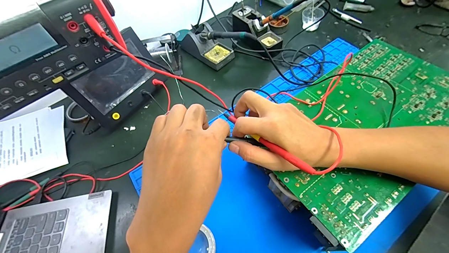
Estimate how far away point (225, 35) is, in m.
0.508
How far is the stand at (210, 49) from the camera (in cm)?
60.2
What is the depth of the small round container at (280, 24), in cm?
65.5
